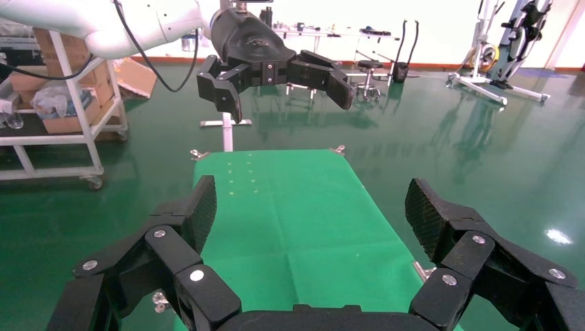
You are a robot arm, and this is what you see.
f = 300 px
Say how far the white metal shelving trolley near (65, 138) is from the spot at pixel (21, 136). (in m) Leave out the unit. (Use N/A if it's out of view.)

0.23

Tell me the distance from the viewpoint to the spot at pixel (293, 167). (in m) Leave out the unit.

1.22

